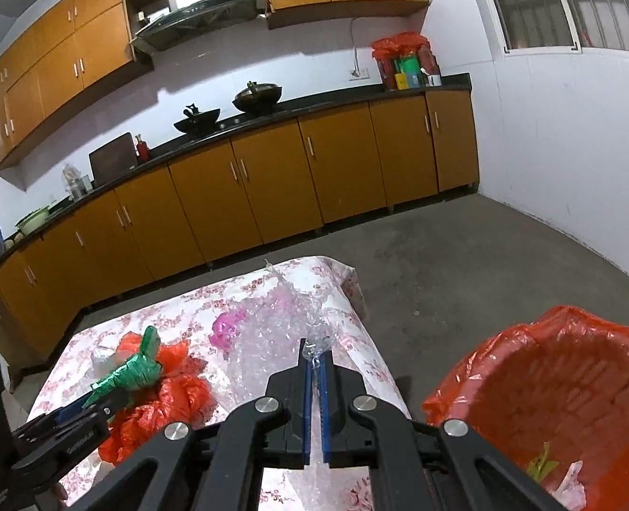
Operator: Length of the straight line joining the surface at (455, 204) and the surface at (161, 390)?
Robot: 1.93 meters
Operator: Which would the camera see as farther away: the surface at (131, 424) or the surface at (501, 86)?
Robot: the surface at (501, 86)
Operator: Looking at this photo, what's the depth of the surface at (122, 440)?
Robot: 0.18 meters
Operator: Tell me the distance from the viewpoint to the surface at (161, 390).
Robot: 0.23 meters
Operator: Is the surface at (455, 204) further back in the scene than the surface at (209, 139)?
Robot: yes
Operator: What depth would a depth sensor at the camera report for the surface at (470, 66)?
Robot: 1.39 meters
